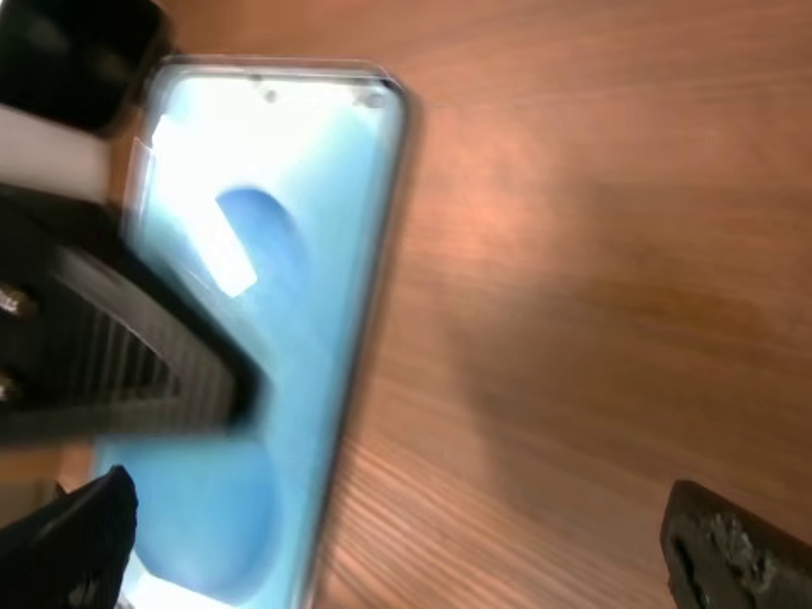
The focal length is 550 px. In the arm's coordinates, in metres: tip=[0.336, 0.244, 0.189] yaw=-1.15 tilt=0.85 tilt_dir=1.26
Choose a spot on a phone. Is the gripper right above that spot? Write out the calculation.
Phone: at (224, 515)
Spot straight below the gripper: (689, 415)
Error right in the image ≈ -0.044 m
Error up in the image ≈ -0.009 m
Image right, in the arm's axes = (cos(yaw), sin(yaw)) = (cos(-1.15), sin(-1.15)) = (0.408, -0.913)
Image up, in the arm's axes = (-sin(yaw), cos(yaw)) = (0.913, 0.408)
Move = error right × image right + error up × image up = -0.044 × (0.408, -0.913) + (-0.009) × (0.913, 0.408) = (-0.026, 0.036) m
Goal = tip + move = (0.336, 0.244) + (-0.026, 0.036) = (0.310, 0.280) m
Distance to move = √((-0.026)² + 0.036²) = 0.044 m
Lined up (within 0.02 m)? 0.044 ≥ 0.02, so no
